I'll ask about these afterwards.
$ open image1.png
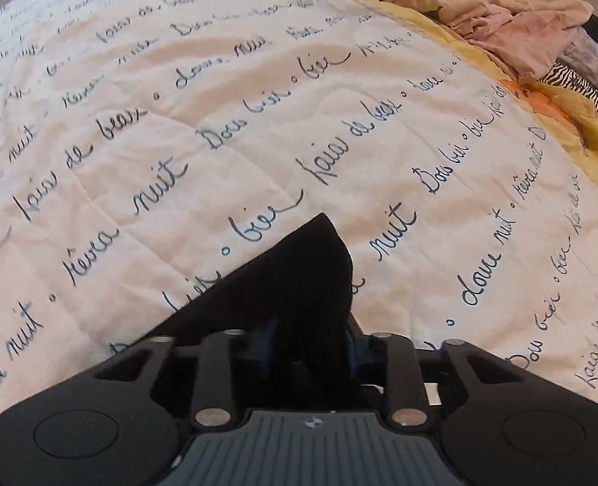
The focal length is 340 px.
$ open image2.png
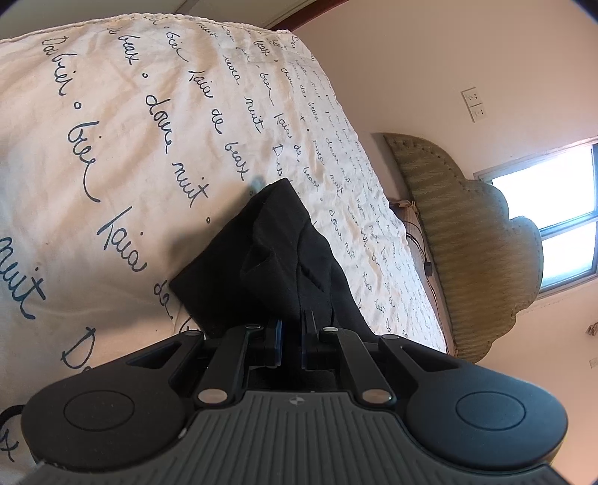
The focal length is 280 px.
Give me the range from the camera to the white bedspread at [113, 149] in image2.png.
13.5cm, roughly.
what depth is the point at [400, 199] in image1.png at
It's roughly 20.1cm from the lens.
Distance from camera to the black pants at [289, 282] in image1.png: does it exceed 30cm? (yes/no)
no
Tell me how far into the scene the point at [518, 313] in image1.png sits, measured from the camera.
The depth is 17.5cm.
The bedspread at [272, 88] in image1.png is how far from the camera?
Close to 22.3cm.
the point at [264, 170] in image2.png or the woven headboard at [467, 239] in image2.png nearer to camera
That would be the point at [264, 170] in image2.png.
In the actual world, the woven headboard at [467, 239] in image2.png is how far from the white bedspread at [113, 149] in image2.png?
About 169.9cm, straight-line.
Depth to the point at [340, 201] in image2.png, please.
Close to 42.3cm.
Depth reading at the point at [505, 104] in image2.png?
Looks like 95.6cm.
